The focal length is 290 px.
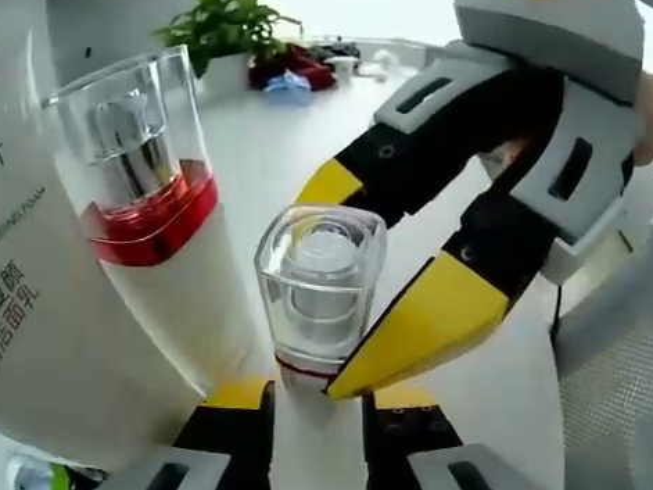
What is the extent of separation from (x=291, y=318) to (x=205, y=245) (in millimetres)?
32

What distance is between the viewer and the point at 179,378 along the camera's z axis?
8.2cm

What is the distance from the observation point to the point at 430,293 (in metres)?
0.07

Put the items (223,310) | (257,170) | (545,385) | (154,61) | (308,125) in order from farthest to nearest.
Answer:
(308,125), (257,170), (545,385), (223,310), (154,61)

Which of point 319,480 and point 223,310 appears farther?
point 319,480

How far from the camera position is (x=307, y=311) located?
6.7 centimetres

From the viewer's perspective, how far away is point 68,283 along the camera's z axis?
40mm

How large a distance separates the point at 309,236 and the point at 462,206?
0.915 ft

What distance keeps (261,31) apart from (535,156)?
0.84 metres

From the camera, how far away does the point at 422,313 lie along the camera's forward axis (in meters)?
0.07

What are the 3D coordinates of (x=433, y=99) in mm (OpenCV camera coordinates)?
(38, -51, 88)

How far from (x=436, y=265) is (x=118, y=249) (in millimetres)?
78

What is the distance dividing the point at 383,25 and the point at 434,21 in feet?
1.21

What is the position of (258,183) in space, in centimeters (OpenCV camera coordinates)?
(-7.8, -7.1, 33.0)

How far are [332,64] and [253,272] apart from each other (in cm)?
91.7

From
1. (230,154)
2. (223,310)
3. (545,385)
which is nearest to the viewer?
(223,310)

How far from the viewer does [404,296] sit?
68mm

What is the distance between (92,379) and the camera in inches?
1.66

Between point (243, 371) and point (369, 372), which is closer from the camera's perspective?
point (369, 372)

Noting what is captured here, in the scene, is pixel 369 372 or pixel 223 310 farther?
pixel 223 310

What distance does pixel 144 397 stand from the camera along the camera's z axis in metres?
0.06

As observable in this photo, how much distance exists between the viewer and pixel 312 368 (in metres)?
0.08

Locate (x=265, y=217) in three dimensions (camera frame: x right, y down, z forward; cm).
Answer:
(-5.9, -2.7, 27.9)
